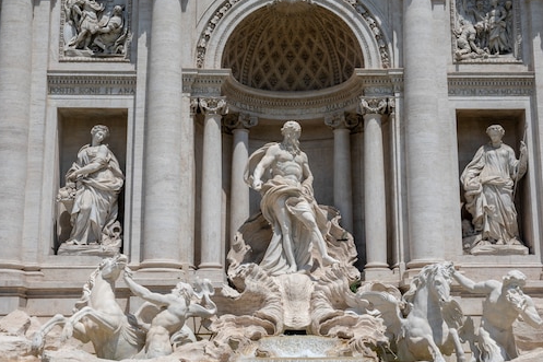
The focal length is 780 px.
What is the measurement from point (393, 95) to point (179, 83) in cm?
576

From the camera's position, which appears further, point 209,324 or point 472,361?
point 209,324

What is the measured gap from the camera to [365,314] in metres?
18.0

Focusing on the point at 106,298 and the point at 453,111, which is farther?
the point at 453,111

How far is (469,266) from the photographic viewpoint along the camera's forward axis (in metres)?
20.0

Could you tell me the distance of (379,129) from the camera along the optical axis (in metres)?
21.0

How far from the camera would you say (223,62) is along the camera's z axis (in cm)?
2205

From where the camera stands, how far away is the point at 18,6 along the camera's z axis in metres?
20.7

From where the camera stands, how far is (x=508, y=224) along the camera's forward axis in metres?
20.5

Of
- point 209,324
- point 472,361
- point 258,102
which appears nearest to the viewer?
point 472,361

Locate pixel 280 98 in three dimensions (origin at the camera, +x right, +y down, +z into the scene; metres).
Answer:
(0.26, -2.42, 23.02)

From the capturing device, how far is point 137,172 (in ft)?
66.9

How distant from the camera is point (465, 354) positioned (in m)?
16.5

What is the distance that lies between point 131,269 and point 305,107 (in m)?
7.20

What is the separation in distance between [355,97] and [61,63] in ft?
26.7

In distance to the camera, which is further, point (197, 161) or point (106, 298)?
point (197, 161)

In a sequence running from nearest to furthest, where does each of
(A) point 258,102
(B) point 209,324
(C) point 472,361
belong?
1. (C) point 472,361
2. (B) point 209,324
3. (A) point 258,102

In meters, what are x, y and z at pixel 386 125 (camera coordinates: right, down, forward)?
(3.16, -1.53, 21.42)

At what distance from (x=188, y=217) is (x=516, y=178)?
8.79 meters

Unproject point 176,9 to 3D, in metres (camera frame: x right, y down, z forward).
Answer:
(-2.54, -4.59, 20.93)

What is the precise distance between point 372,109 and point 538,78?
15.2 feet

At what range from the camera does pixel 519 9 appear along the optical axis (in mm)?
21902

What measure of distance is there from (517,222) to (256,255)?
23.3 feet
